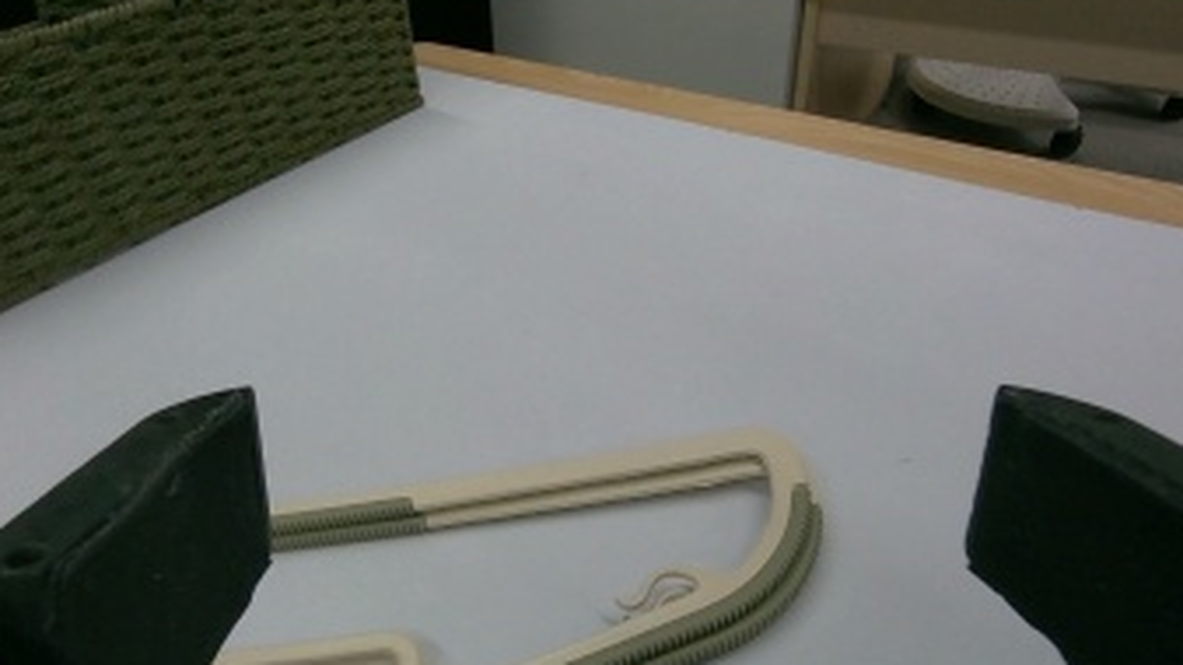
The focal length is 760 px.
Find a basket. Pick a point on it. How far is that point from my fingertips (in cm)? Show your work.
Where the fingertips would meet: pixel (608, 411), depth ≈ 11.2 cm
Basket: pixel (15, 152), depth ≈ 37.5 cm
Forward = object depth − fingertip depth = 37.5 − 11.2 = 26.3 cm
Right of the fingertips ≈ -27.3 cm
Down from the fingertips ≈ -11.3 cm
Distance = √(forward² + right² + down²) = √(26.3² + (-27.3)² + (-11.3)²) = 39.6 cm
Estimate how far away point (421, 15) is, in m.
1.446
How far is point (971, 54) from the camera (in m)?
1.292
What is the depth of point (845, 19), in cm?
139.1
